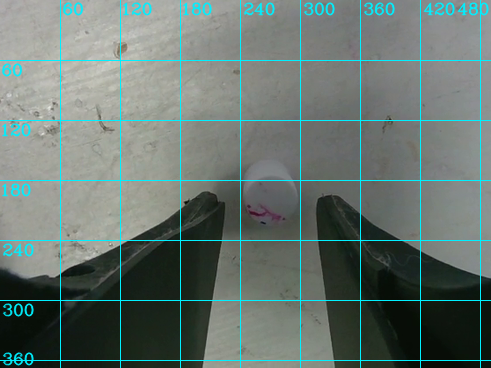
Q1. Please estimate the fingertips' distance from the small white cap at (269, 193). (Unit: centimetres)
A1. 1.5

